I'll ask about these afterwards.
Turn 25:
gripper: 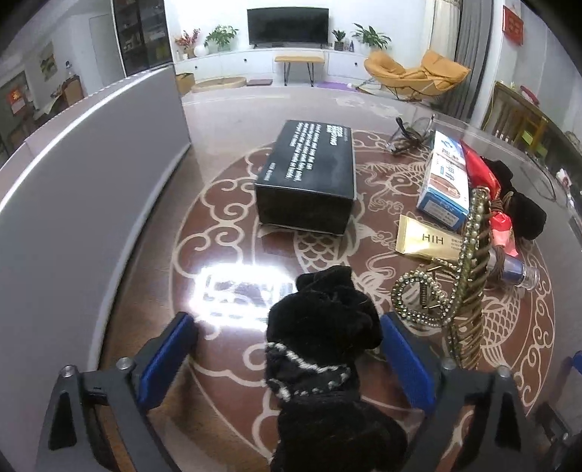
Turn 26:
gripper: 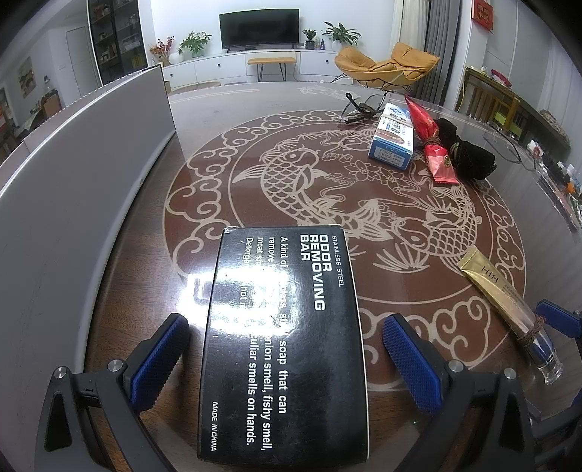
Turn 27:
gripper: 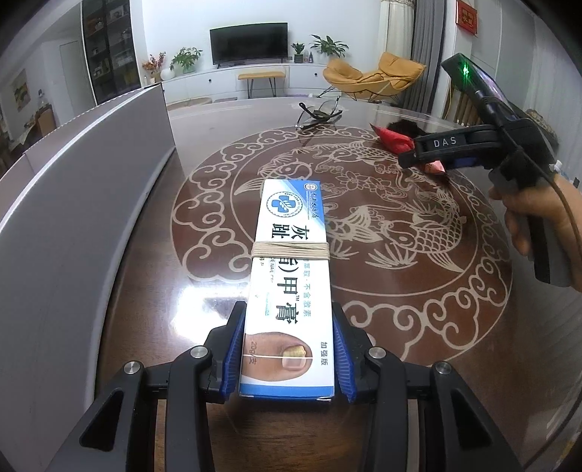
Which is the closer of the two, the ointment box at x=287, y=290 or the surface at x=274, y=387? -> The surface at x=274, y=387 is closest.
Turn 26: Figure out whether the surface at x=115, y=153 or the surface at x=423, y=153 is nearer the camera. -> The surface at x=115, y=153, I think.
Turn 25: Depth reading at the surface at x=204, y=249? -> Around 142 millimeters.
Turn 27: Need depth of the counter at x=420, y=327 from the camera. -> Somewhere near 119 millimeters.
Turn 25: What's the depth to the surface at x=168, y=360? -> 73 millimeters, roughly.
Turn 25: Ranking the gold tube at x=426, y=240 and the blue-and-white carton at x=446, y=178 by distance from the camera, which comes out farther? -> The more distant is the blue-and-white carton.
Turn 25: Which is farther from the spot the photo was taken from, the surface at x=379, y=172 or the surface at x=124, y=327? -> The surface at x=379, y=172 sits farther back.
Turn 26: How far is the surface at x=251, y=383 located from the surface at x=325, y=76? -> They're about 2842 millimeters apart.
